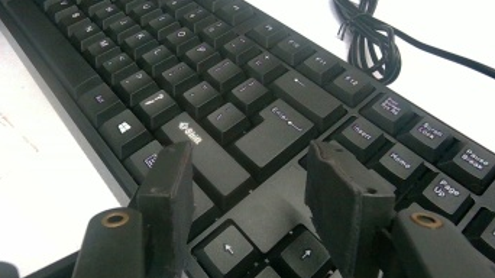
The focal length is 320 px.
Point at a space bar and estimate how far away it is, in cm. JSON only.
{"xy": [78, 78], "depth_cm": 16.4}
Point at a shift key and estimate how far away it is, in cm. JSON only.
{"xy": [222, 177], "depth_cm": 12.7}
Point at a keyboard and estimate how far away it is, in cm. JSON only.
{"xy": [172, 65], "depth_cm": 16.8}
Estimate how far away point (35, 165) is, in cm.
15.6
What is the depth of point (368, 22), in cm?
19.5
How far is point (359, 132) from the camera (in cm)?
13.5
